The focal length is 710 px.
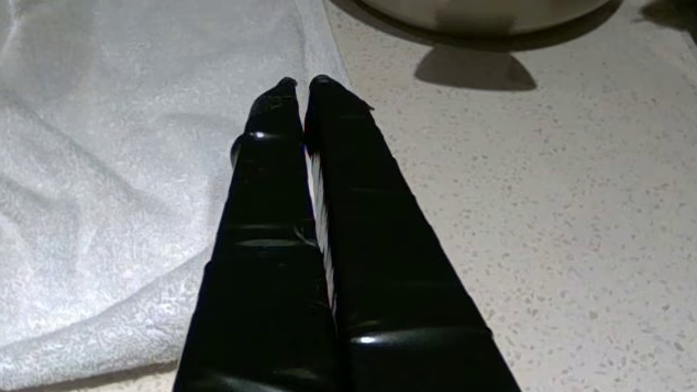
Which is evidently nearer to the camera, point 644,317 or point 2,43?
point 644,317

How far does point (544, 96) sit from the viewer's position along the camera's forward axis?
449 mm

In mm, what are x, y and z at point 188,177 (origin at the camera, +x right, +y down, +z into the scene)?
(-86, -10, 373)

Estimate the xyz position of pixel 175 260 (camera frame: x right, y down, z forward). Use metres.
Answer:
(-0.085, 0.031, 0.340)

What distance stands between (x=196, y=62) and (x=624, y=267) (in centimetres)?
26.7

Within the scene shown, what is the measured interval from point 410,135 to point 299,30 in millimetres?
111

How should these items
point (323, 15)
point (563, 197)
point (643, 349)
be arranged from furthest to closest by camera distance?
1. point (323, 15)
2. point (563, 197)
3. point (643, 349)

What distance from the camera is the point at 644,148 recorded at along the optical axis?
428mm

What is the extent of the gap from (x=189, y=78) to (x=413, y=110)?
5.42 inches

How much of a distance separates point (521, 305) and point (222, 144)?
17.4cm

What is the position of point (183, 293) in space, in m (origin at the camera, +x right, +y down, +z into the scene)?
(-0.076, 0.044, 0.318)

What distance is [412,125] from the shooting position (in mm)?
422

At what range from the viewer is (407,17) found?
462 mm

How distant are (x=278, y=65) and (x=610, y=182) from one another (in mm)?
201

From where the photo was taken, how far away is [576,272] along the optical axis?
0.370 metres

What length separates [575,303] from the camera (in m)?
0.358

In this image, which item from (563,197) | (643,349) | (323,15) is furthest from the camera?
(323,15)

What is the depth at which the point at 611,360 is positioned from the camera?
342 mm

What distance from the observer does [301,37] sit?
0.459 metres

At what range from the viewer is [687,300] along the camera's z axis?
368 millimetres

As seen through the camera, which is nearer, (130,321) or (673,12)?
(130,321)

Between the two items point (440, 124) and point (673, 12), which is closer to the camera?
point (440, 124)
